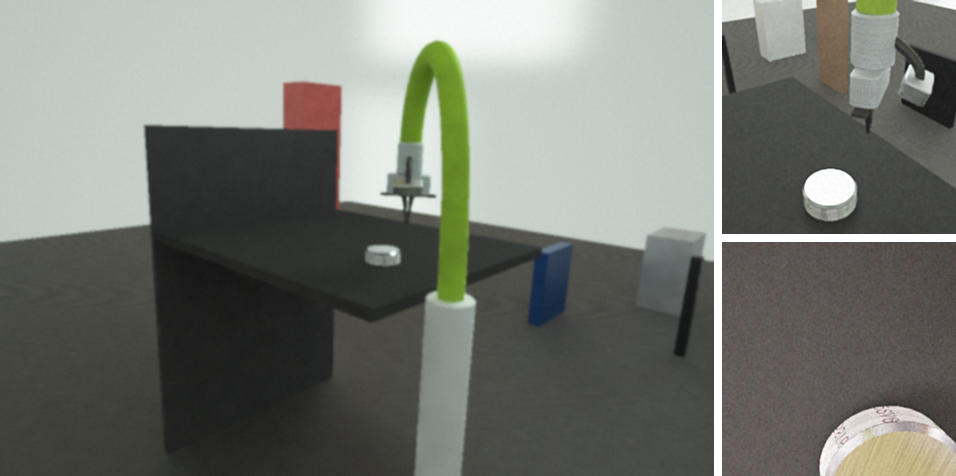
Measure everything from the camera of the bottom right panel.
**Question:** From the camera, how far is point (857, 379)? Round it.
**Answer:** Its depth is about 0.19 meters.

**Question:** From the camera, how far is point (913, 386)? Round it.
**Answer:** Its depth is about 0.20 meters.

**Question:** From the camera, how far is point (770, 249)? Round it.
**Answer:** Its depth is about 0.18 meters.

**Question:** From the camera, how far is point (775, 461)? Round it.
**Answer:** Its depth is about 0.20 meters.

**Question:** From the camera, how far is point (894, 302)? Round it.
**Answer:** Its depth is about 0.19 meters.

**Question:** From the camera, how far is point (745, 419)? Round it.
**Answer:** Its depth is about 0.19 meters.

